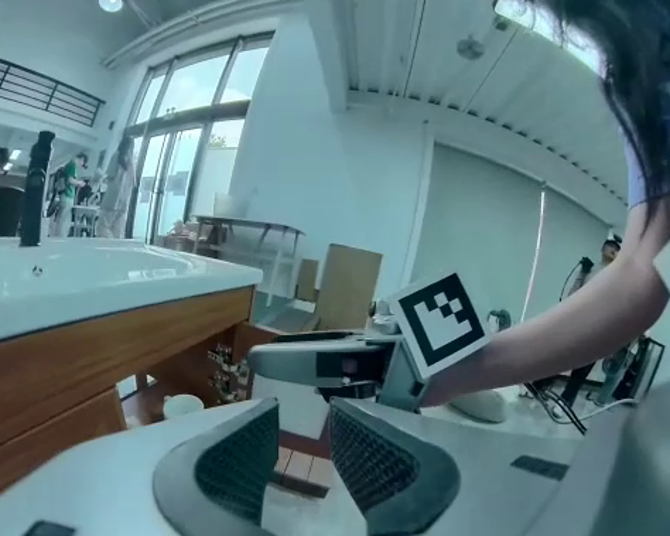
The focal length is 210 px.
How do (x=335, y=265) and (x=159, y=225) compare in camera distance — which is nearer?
(x=335, y=265)

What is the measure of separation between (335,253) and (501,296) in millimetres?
2121

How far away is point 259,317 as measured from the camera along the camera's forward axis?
1.548 m

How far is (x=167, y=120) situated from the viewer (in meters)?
2.867

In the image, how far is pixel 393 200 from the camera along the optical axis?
237.1cm

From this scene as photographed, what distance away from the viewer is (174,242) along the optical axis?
6.074ft

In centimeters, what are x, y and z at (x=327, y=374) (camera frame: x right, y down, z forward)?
(-0.4, 7.5, 14.1)

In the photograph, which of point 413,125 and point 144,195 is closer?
point 413,125

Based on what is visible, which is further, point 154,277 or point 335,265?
point 335,265

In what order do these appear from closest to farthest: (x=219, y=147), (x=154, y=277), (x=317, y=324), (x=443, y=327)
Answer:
(x=443, y=327) → (x=154, y=277) → (x=317, y=324) → (x=219, y=147)

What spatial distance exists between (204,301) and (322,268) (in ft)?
7.192

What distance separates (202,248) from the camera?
210.0cm

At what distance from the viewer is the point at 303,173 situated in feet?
8.009

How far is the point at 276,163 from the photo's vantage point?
2.462 metres

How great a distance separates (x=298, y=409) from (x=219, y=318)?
9.85 inches

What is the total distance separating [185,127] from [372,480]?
4.524 meters

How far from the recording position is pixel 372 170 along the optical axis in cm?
238.3

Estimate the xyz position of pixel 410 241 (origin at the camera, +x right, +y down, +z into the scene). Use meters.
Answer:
(0.834, -0.303, 2.356)

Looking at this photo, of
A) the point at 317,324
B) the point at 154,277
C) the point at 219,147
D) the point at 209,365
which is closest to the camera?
the point at 154,277

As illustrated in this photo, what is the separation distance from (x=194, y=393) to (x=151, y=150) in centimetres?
475.6

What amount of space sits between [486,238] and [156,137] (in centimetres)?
558.5

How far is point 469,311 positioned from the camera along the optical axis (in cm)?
14.2

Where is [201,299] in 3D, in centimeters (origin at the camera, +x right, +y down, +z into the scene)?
(-17.4, 3.8, 24.3)
